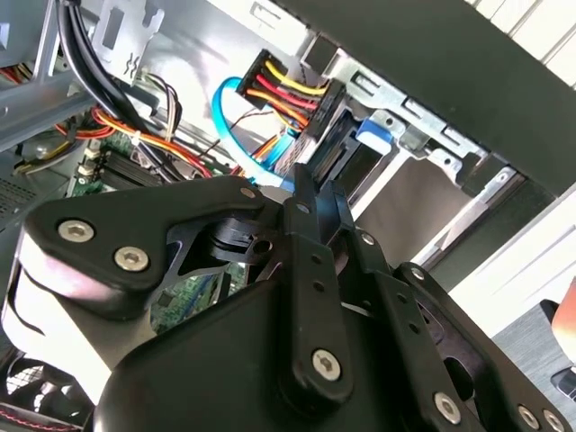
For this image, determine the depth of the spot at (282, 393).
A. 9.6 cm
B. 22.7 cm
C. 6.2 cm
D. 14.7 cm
C.
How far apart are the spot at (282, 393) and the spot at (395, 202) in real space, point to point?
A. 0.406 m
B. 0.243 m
B.
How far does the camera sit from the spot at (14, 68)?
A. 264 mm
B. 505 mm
A.
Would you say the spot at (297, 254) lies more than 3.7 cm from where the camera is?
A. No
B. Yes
B.
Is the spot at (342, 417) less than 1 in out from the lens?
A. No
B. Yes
A.
